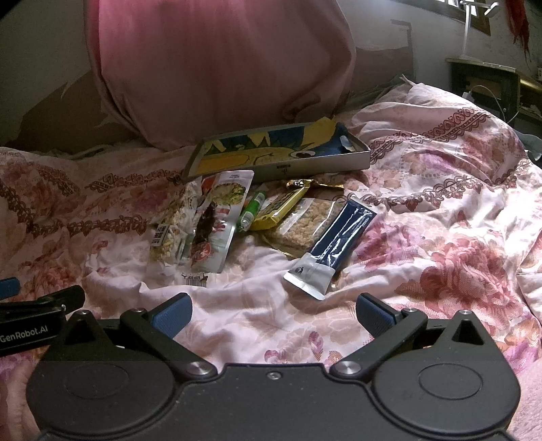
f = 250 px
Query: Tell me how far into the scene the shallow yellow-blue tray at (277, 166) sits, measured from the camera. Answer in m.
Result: Its depth is about 0.423 m.
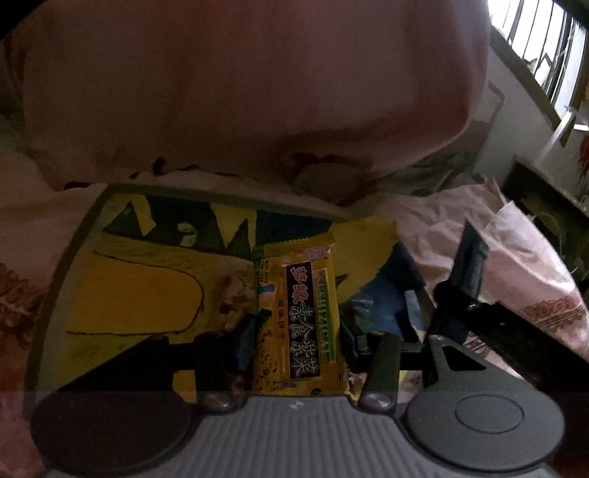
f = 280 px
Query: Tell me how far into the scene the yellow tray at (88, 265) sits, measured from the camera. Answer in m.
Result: Its depth is about 0.193 m.
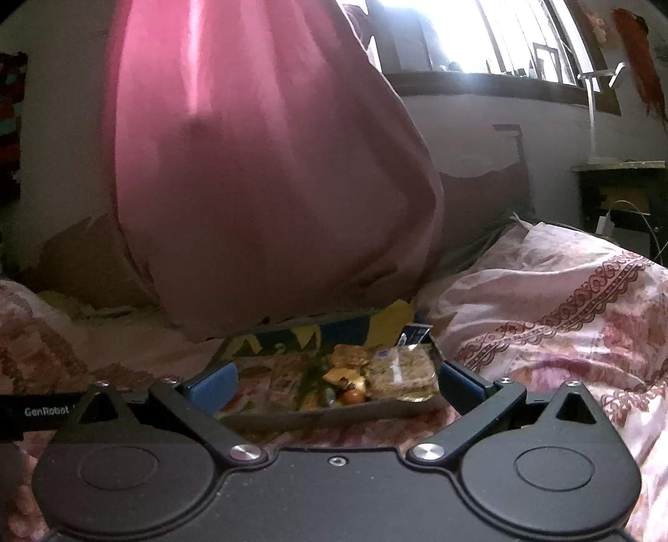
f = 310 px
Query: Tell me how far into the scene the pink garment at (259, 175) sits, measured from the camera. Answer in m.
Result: Its depth is about 0.655 m.
